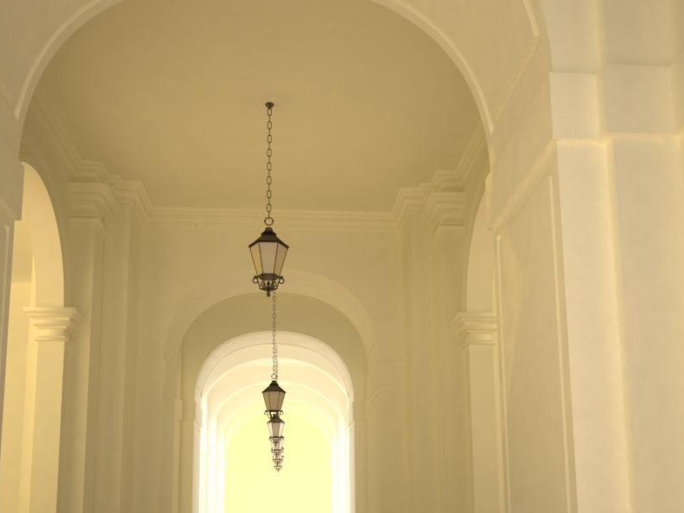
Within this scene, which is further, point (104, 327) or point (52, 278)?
point (104, 327)

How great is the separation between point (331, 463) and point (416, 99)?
2516 centimetres

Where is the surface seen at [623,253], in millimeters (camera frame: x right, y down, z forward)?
(1610, -16, 4436)

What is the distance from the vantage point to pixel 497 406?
10988mm

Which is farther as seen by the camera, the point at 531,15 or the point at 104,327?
the point at 104,327

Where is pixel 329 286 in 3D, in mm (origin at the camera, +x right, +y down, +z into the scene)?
(-216, 528, 13644)

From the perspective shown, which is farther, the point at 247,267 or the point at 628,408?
the point at 247,267

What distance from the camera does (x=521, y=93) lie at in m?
5.48

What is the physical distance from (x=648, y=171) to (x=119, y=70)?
6.82 meters

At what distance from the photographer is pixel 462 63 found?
21.0 ft

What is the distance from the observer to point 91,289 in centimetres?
1110

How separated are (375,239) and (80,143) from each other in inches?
199

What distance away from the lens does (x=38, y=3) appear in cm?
580

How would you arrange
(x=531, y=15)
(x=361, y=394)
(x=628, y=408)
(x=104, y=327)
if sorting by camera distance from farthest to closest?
(x=361, y=394)
(x=104, y=327)
(x=531, y=15)
(x=628, y=408)

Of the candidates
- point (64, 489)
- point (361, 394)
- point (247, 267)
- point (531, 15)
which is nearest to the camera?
point (531, 15)

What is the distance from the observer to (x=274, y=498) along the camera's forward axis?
3723 cm

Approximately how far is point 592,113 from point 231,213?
9234 mm

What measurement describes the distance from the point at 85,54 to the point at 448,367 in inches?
244

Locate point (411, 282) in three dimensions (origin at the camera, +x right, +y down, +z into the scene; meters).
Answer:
(1.13, 0.43, 12.46)

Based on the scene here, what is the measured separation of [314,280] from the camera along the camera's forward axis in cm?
1364

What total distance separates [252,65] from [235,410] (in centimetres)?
2186

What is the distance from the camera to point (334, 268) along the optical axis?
1336cm

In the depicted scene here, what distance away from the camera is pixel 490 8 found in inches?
225
